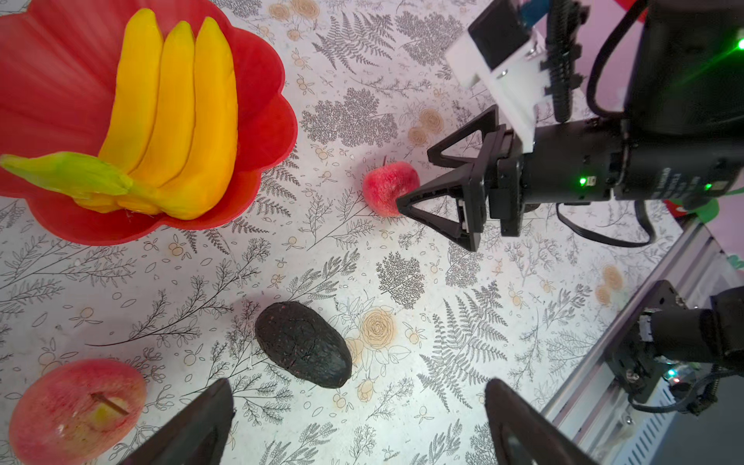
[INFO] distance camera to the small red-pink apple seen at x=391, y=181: 27 centimetres
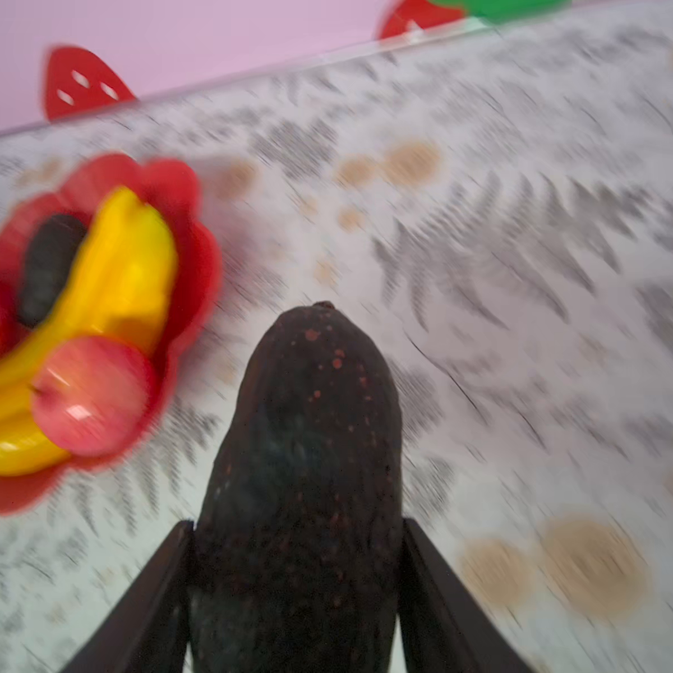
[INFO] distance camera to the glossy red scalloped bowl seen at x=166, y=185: 29 centimetres
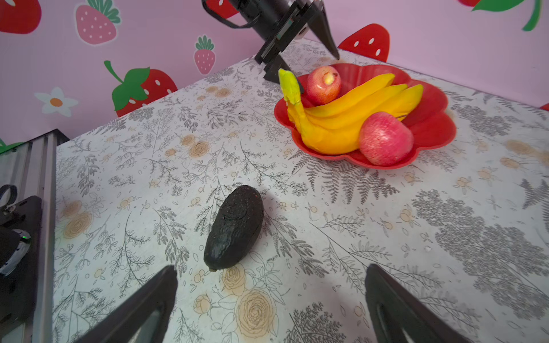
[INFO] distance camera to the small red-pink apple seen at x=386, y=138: 22 centimetres
